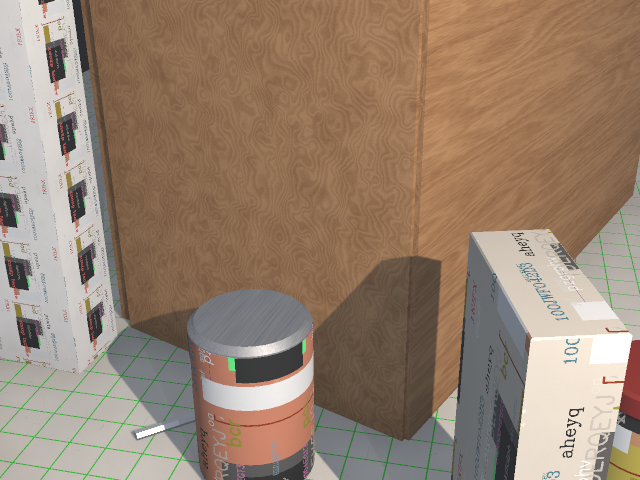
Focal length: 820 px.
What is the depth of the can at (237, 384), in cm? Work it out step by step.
True size ≈ 7.1 cm
Edges: (192, 385), (313, 383)
Size in pixels = √((313 - 192)² + (385 - 383)²) = 121 px
Distance = focal length · true size / size in pixels = 820 · 7.1 / 121 = 48.1 cm
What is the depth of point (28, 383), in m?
0.61
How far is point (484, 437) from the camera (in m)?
0.39
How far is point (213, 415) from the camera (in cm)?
47.5
